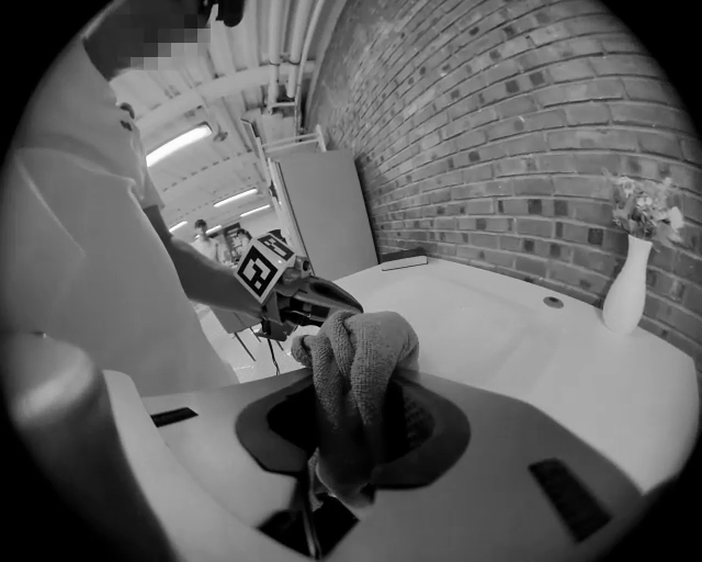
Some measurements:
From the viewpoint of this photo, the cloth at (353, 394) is 57 millimeters away.
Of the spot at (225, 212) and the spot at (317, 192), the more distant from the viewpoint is the spot at (225, 212).
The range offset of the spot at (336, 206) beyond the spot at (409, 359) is 1004 millimeters.
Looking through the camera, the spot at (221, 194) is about 3518 millimeters away.
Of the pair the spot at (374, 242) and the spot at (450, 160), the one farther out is the spot at (374, 242).
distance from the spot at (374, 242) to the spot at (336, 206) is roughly 460 millimeters
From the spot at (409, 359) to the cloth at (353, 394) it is 41 millimeters.
